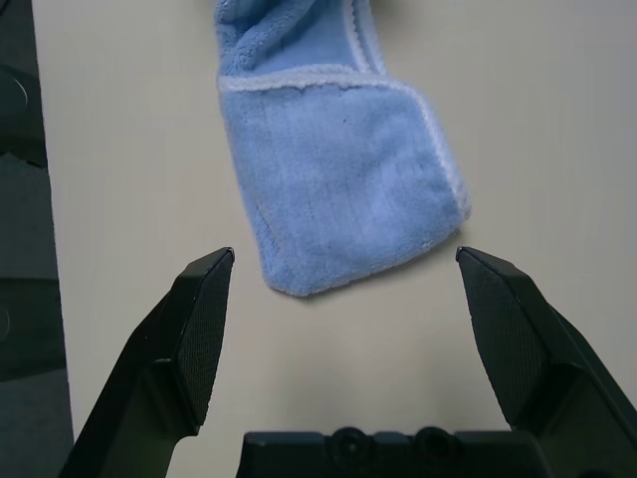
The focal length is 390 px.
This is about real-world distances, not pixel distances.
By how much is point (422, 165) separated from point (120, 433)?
20.9 centimetres

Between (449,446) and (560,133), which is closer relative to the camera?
(449,446)

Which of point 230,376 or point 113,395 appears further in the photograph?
point 230,376

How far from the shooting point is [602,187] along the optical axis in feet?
0.88

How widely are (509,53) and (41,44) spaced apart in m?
0.35

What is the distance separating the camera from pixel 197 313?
9.6cm

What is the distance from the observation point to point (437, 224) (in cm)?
23.2

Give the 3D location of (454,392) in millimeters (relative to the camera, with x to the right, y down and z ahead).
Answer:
(90, 98, 246)

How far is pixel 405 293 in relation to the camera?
0.26 meters

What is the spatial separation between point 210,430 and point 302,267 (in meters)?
0.12

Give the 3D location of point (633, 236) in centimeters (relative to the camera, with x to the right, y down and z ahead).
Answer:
(21.6, -0.1, 26.0)

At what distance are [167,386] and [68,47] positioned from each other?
0.31 metres

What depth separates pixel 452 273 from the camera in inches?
10.22

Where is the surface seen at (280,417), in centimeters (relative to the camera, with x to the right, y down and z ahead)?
(-2.0, 11.2, 24.4)

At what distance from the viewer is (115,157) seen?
0.887ft

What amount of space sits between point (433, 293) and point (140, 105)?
24.4cm

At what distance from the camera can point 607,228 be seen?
0.26 m

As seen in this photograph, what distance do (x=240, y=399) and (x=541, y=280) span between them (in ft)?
0.69

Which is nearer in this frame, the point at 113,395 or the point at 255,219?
the point at 113,395

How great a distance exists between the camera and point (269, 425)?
0.24 meters

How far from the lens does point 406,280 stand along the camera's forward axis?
0.847 ft
